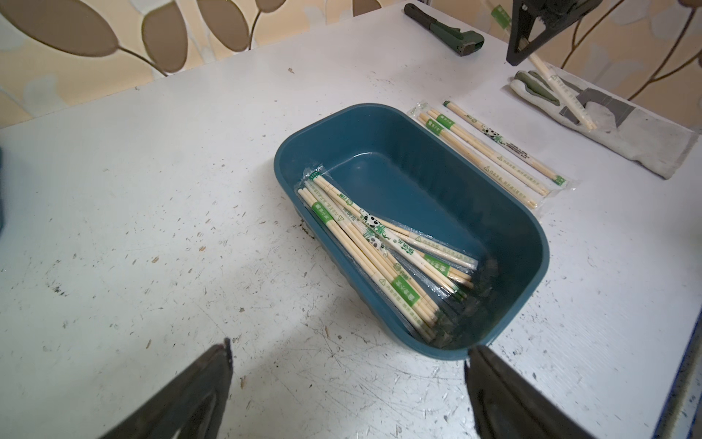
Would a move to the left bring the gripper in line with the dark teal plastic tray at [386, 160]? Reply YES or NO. NO
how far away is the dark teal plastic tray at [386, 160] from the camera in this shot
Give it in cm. 33.0 centimeters
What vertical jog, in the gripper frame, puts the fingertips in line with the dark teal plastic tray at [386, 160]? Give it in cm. 0.3 centimeters up
